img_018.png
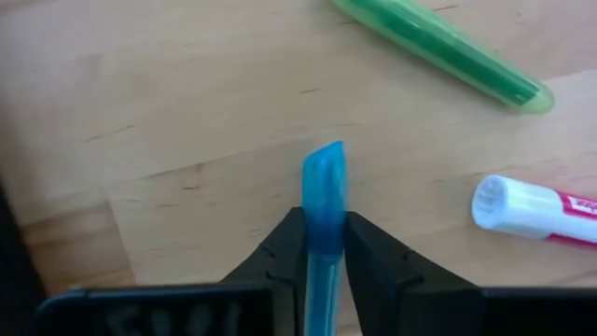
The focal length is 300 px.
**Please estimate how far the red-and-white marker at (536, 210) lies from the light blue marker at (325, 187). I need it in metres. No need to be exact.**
0.06 m

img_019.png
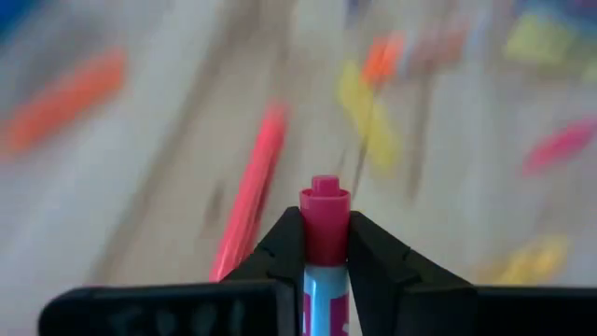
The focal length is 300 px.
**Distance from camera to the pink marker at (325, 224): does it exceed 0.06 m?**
Yes

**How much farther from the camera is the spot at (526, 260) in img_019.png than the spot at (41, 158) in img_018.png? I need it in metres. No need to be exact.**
0.10 m

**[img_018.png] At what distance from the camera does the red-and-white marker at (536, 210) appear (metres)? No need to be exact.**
0.09 m

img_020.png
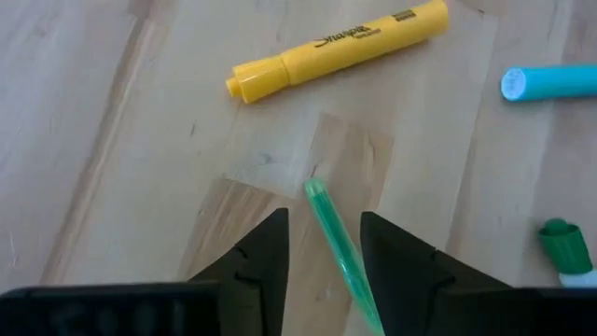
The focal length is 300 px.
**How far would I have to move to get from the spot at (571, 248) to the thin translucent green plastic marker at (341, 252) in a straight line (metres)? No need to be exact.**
0.12 m

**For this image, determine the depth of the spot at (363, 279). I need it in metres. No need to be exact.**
0.14 m

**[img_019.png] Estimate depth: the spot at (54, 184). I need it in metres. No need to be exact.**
0.17 m

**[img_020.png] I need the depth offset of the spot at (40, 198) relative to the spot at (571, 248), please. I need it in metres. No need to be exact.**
-0.02 m

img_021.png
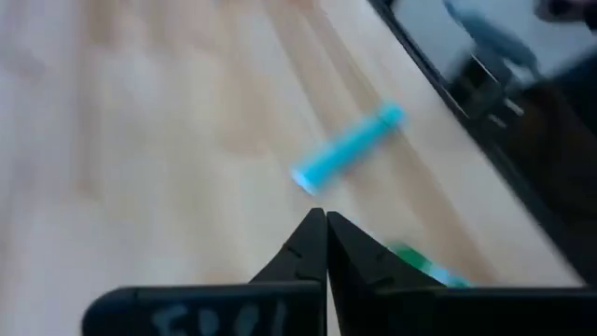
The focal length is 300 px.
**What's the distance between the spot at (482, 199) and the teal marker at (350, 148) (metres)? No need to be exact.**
0.12 m

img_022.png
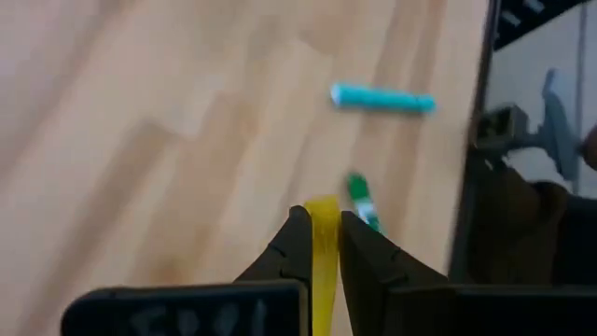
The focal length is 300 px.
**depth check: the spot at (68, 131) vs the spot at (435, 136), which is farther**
The spot at (435, 136)

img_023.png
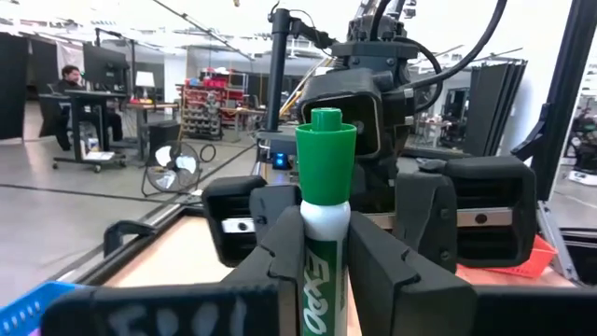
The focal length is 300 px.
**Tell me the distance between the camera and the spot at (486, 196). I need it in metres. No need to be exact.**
0.17 m

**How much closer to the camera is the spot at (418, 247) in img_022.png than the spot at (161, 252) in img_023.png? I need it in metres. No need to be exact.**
0.20 m

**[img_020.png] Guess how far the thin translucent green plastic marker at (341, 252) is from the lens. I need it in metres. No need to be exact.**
0.14 m

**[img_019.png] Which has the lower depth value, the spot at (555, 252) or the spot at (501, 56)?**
The spot at (555, 252)

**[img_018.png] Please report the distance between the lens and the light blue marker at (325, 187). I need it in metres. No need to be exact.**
0.09 m

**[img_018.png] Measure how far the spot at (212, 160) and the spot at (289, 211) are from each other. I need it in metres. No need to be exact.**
0.03 m

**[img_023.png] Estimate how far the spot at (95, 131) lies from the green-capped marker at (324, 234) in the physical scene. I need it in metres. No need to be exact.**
4.45 m

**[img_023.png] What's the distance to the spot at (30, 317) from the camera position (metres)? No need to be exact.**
0.30 m

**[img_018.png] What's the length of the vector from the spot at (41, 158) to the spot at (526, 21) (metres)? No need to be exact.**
0.15 m

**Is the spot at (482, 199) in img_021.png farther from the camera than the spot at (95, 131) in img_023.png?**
No

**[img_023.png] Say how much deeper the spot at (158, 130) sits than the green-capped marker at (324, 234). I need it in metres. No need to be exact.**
3.47 m

